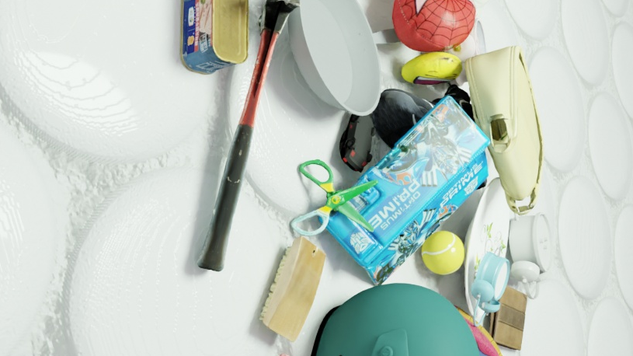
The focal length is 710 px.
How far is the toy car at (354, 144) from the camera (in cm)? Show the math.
Edges: (358, 115), (353, 171)
True span across the line of sight ≈ 7.7 cm
Span in pixels = sqrt((358 - 353)^2 + (171 - 115)^2) = 56 px
Depth = focal length * true span / span in pixels = 710 * 7.7 / 56 = 97.6 cm
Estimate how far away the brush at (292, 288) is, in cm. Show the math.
Edges: (311, 242), (276, 333)
True span across the line of sight ≈ 11.8 cm
Span in pixels = sqrt((311 - 276)^2 + (333 - 242)^2) = 97 px
Depth = focal length * true span / span in pixels = 710 * 11.8 / 97 = 86.4 cm
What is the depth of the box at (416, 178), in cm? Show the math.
Edges: (348, 254), (478, 126)
True span across the line of sight ≈ 24.7 cm
Span in pixels = sqrt((478 - 348)^2 + (254 - 126)^2) = 182 px
Depth = focal length * true span / span in pixels = 710 * 24.7 / 182 = 96.4 cm
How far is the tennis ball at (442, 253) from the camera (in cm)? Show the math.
Edges: (442, 230), (442, 275)
True span across the line of sight ≈ 6.8 cm
Span in pixels = 275 - 230 = 45 px
Depth = focal length * true span / span in pixels = 710 * 6.8 / 45 = 107.3 cm
